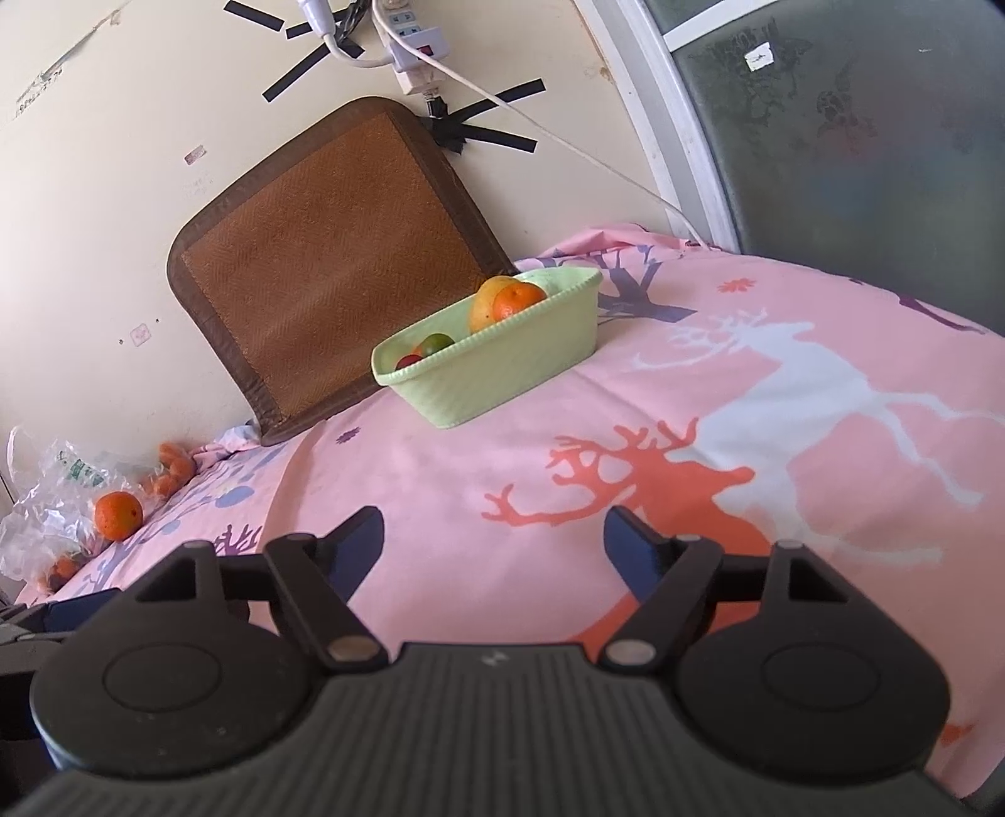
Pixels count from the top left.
Reading the scene right to left like a line of text, which comes first, the yellow mango or the loose orange seen at column 119, row 514? -> The yellow mango
If you pan a magnifier upward starting at the photo's bottom edge, which of the yellow mango or the loose orange seen at column 119, row 514 does it pass over first? -> The loose orange
Asked which side of the yellow mango the loose orange seen at column 119, row 514 is on, which answer would be a lie, right or left? -> Right
